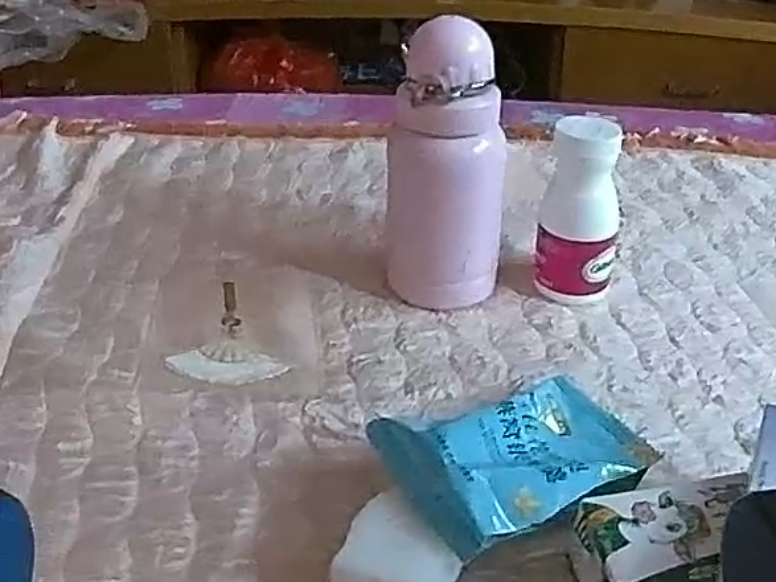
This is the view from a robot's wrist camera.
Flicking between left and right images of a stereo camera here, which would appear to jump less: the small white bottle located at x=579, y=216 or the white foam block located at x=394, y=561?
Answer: the small white bottle
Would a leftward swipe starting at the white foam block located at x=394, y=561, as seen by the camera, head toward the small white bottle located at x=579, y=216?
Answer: no
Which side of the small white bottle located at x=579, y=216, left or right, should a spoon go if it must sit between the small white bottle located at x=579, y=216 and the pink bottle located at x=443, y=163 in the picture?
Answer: left
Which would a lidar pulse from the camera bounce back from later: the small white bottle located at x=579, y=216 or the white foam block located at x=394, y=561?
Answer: the small white bottle
